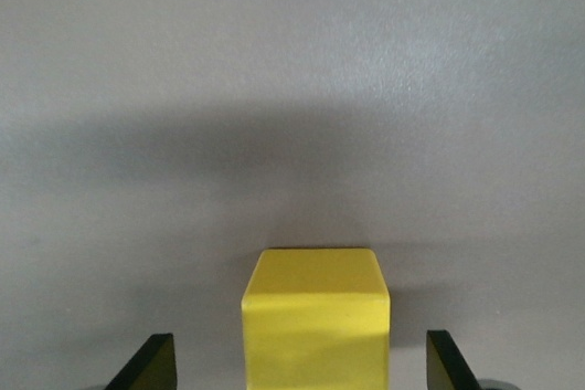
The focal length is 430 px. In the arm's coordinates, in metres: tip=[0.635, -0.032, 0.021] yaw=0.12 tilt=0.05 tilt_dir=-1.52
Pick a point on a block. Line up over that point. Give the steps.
Block: pixel (316, 350)
Going straight down, the gripper lands at: (301, 339)
Offset right in the picture ≈ 0.007 m
Offset up in the picture ≈ 0.005 m (measured parallel to the ground, though from here the point appears below the landing spot)
Picture right, in the arm's axes = (cos(yaw), sin(yaw)) = (cos(0.12), sin(0.12)) = (0.993, 0.120)
Picture up, in the arm's axes = (-sin(yaw), cos(yaw)) = (-0.120, 0.993)
Move = offset right × picture right + offset up × picture up = 0.007 × (0.993, 0.120) + 0.005 × (-0.120, 0.993) = (0.006, 0.006) m
Goal = tip + move = (0.635, -0.032) + (0.006, 0.006) = (0.641, -0.026) m
Distance to move = √(0.006² + 0.006²) = 0.008 m
Already lined up (within 0.02 m)? 0.008 < 0.02, so yes
